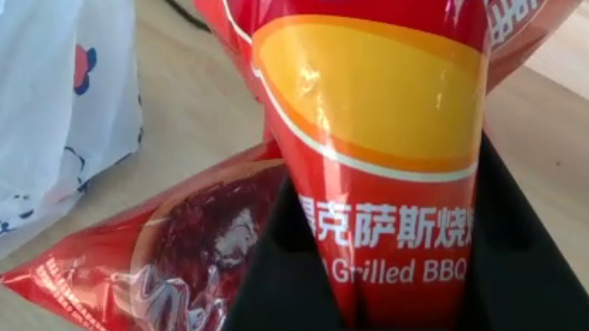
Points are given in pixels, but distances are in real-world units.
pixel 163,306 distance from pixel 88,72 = 19.2 cm
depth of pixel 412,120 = 6.2 cm
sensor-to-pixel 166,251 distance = 9.6 cm
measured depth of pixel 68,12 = 22.6 cm
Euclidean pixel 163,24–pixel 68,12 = 17.2 cm
